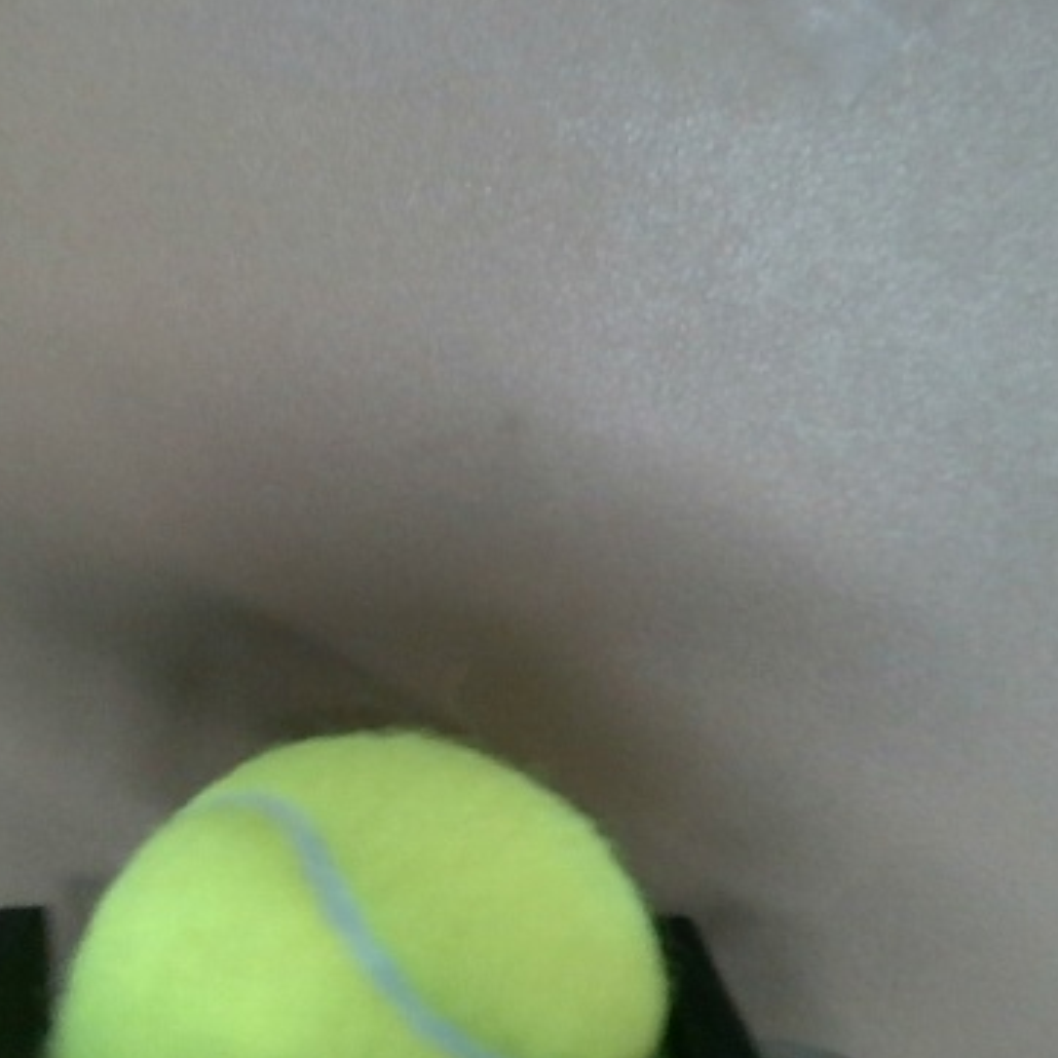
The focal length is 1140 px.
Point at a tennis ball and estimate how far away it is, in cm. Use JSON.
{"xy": [366, 1003], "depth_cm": 10.9}
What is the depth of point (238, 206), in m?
0.157
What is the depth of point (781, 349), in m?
0.148
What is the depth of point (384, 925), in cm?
11.2
